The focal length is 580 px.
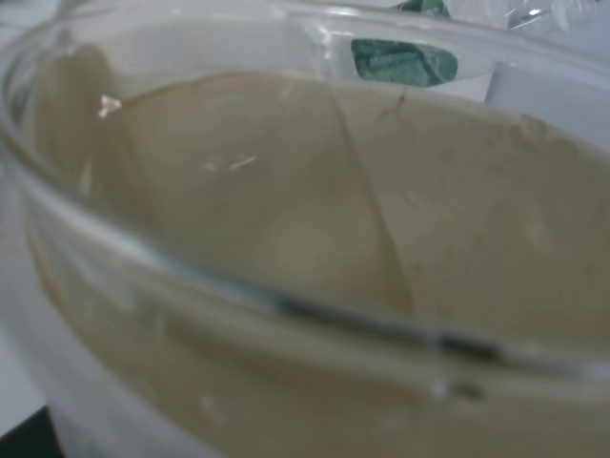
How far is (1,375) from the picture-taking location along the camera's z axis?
167 millimetres
